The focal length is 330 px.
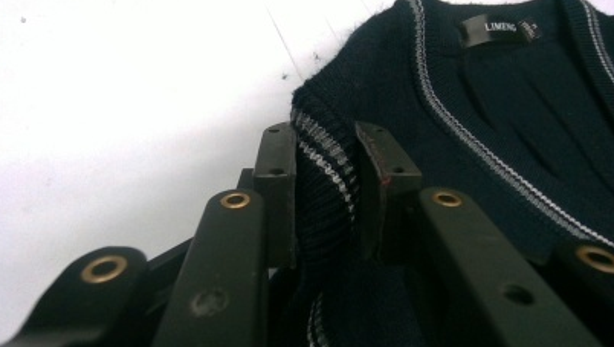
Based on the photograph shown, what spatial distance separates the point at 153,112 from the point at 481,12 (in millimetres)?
201

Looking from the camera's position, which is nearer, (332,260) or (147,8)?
(332,260)

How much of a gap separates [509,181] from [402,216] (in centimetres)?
9.2

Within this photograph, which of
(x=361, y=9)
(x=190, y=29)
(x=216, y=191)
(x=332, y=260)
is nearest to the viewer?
(x=332, y=260)

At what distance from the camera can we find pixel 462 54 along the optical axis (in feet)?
0.612

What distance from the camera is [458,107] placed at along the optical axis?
0.166 meters

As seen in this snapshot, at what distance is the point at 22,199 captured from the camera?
0.108m

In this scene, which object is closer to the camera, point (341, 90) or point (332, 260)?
point (332, 260)

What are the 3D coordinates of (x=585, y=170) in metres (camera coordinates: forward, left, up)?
(0.174, -0.147, 0.002)

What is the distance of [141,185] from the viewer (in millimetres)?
119

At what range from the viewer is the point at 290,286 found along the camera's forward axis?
99mm

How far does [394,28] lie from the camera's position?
0.176m

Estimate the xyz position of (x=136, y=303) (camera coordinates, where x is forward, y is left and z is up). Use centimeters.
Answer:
(5.7, 3.0, -2.3)

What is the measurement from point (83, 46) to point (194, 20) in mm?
51

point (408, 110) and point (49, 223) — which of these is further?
point (408, 110)

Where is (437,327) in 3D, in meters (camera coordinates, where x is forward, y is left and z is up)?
(0.066, -0.026, -0.031)

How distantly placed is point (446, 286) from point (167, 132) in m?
0.113

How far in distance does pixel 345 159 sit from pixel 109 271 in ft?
0.222

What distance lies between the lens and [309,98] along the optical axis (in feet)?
0.383

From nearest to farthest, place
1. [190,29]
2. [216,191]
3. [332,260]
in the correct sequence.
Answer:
1. [332,260]
2. [216,191]
3. [190,29]

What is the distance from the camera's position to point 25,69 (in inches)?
5.11

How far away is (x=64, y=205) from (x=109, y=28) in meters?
0.086

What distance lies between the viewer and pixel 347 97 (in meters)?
0.126
